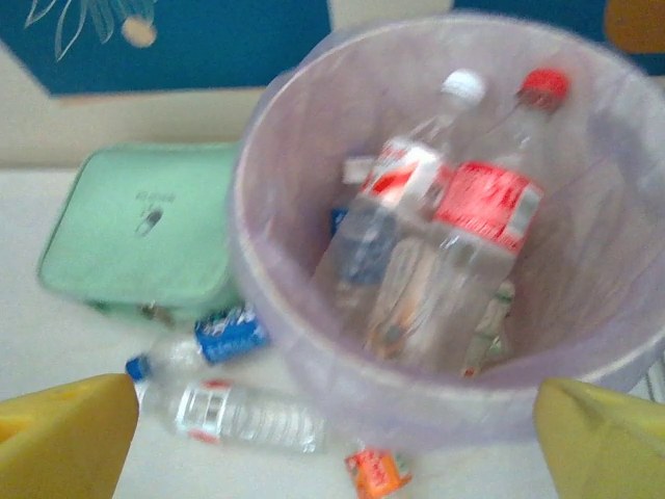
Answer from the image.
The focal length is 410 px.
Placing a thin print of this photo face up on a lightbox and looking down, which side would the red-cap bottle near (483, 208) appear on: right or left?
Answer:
right
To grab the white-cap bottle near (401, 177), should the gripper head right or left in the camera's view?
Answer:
right
